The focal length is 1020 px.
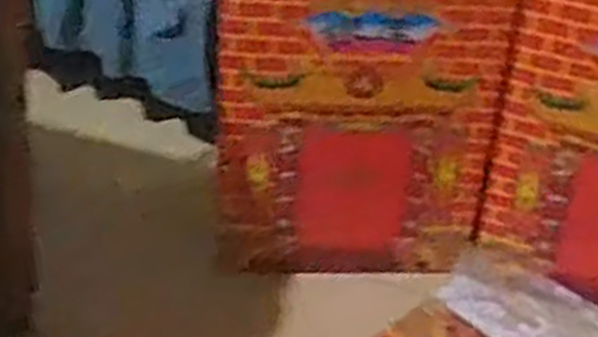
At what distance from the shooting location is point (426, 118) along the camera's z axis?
115.8cm

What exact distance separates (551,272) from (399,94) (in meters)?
0.298

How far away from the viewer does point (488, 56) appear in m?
1.105

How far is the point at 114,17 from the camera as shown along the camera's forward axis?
140.0cm

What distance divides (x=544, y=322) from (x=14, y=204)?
0.620 metres

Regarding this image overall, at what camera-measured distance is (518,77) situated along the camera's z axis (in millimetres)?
1115

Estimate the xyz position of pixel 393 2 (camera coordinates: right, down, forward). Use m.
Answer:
(0.100, -0.176, 1.065)

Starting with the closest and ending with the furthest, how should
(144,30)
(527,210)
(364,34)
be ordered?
1. (364,34)
2. (527,210)
3. (144,30)

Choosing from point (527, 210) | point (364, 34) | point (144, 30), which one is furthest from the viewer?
point (144, 30)

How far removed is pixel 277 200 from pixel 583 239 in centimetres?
36.7

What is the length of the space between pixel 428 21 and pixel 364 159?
0.194 m

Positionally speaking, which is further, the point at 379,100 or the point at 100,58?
the point at 100,58

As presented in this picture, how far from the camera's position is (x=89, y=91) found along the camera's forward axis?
5.337ft

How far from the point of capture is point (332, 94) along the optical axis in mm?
1131

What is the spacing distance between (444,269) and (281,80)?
1.111 ft

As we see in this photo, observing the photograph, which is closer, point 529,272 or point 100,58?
point 529,272

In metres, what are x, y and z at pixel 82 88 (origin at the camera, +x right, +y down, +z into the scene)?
(-0.346, -0.129, 1.639)

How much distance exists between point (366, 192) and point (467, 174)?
0.123m

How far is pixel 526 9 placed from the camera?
1062 mm

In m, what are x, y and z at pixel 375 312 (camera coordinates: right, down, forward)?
(0.092, 0.170, 1.227)

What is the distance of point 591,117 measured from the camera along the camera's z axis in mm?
1115

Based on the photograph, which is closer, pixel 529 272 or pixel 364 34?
pixel 364 34

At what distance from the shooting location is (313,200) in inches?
48.24
